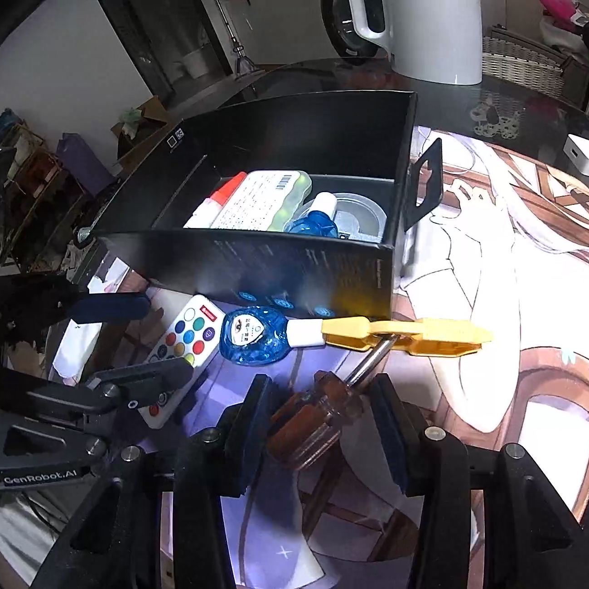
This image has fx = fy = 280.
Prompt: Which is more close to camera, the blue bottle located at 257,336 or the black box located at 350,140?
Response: The blue bottle.

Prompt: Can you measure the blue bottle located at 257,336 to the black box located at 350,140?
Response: 5.4 inches.

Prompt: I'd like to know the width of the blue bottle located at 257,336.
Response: 1.1 inches.

